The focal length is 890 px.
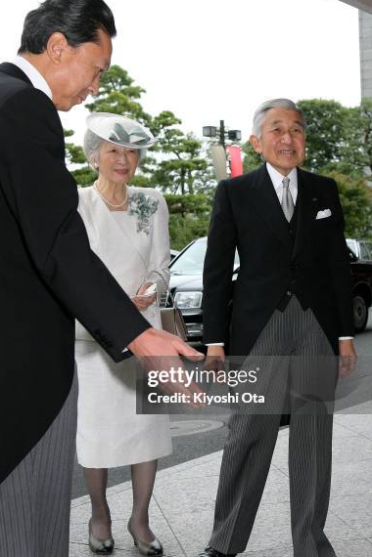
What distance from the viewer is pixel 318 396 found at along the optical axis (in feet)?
12.0

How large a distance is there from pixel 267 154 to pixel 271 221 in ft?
0.95

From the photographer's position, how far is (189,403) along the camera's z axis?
1863 mm

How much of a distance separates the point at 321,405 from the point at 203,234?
3027 cm

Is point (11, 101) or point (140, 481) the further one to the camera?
point (140, 481)

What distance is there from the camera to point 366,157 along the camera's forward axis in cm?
4850

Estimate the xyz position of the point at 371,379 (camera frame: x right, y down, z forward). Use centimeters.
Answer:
(197, 108, 942)

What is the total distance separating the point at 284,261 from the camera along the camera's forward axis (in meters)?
3.59

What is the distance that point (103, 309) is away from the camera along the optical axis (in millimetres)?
1701

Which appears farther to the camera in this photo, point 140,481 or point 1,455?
point 140,481

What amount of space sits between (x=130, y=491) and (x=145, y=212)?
1.67 m

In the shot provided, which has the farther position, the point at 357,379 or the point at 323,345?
the point at 357,379

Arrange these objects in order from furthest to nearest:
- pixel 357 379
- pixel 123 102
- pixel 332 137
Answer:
pixel 332 137 > pixel 123 102 > pixel 357 379

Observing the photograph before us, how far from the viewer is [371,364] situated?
1088 cm

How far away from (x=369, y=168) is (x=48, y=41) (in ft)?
174

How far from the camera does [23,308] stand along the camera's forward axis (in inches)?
69.6

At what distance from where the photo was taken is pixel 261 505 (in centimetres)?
452

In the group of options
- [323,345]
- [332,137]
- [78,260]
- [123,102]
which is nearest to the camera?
[78,260]

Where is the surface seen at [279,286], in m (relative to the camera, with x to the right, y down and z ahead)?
(0.38, 0.03, 3.57)

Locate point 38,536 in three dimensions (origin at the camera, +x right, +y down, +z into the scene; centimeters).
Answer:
(-31, 55, 188)

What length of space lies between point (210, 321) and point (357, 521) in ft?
4.19

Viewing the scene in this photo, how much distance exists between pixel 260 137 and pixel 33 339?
2.14 meters

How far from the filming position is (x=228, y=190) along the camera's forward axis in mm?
3648
